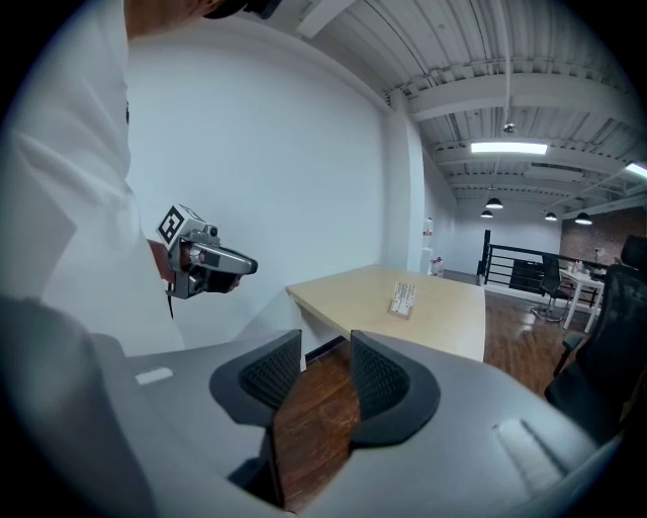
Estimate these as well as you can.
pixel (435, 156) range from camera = 2.871m
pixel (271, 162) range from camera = 0.799m
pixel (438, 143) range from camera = 2.375m
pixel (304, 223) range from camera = 1.000m
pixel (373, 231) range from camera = 1.512m
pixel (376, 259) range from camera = 1.606m
